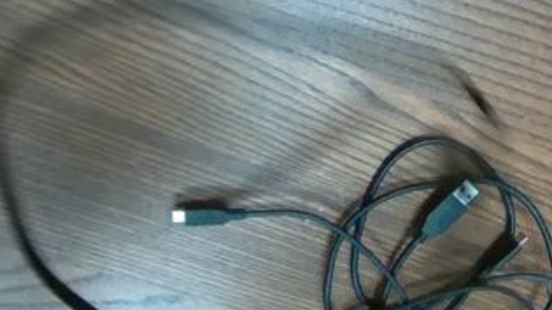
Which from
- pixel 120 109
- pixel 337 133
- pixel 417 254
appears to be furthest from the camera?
pixel 417 254

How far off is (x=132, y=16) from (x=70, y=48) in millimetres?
35

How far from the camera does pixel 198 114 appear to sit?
31.8cm

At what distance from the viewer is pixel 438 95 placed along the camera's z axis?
0.34m

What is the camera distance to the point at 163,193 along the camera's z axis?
12.83 inches

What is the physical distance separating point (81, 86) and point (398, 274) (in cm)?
21.9

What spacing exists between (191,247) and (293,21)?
142mm

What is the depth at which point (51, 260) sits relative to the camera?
0.33 m

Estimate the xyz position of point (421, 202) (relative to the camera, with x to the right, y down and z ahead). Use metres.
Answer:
(0.090, 0.030, 0.349)

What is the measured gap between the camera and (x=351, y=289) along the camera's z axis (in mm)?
358

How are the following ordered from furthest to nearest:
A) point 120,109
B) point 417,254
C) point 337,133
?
point 417,254
point 337,133
point 120,109

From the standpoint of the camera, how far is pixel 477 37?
329 millimetres

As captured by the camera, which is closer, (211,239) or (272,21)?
(272,21)

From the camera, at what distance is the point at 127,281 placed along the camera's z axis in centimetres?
33.5

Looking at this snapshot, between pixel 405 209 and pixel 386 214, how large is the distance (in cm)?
1.3

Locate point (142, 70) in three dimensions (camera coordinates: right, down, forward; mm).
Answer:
(-70, -44, 309)

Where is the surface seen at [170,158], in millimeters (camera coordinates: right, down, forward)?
(-58, 2, 322)

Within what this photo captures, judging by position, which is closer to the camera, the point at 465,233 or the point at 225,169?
the point at 225,169

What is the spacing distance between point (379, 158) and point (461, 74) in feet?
0.23

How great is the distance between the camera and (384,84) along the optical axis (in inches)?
12.94

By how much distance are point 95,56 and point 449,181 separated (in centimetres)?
21.7

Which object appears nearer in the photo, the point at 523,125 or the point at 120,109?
the point at 120,109

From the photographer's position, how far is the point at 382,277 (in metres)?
0.36
